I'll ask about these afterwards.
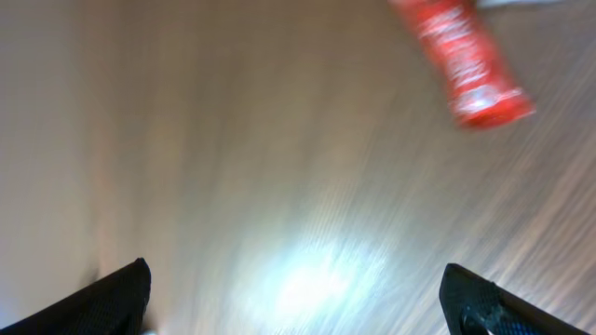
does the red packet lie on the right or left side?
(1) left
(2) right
(2)
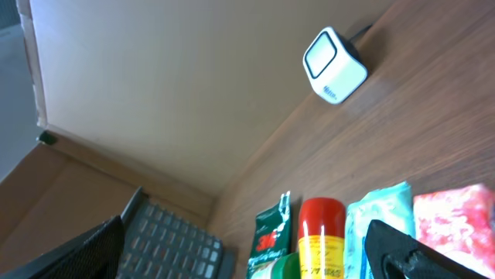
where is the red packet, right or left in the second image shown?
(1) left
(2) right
(2)
